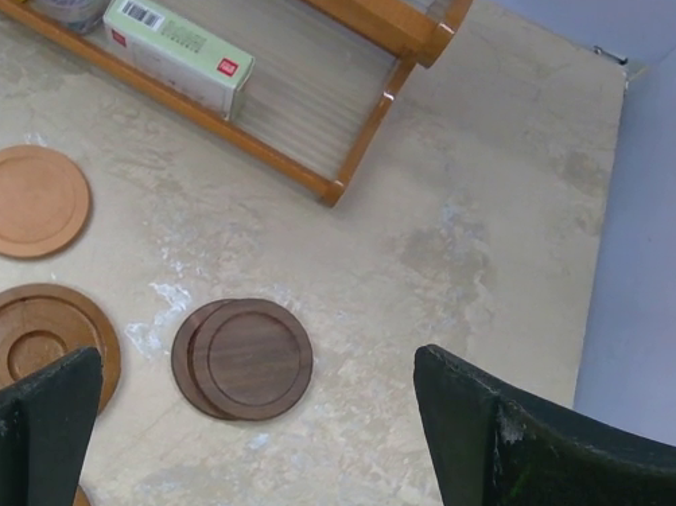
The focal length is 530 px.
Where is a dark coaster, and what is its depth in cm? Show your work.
Position in the image: (253, 346)
Opposite edges: (251, 300), (251, 419)
Span in pixels = 419 − 300 = 119 px
True span ≈ 8.7 cm
Distance from the camera = focal length × true span / span in pixels = 530 × 8.7 / 119 = 38.7 cm
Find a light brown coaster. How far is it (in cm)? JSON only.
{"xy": [26, 198], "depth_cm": 39.1}
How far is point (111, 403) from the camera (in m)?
0.374
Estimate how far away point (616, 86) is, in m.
0.551
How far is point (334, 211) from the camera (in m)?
0.447
